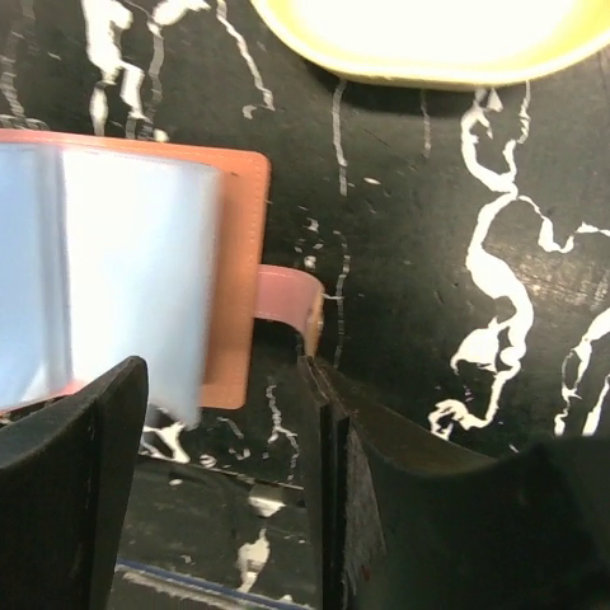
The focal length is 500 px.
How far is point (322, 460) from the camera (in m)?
0.110
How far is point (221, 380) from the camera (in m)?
0.205
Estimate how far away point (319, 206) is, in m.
0.180
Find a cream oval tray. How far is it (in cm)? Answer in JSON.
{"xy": [412, 43], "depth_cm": 15.5}
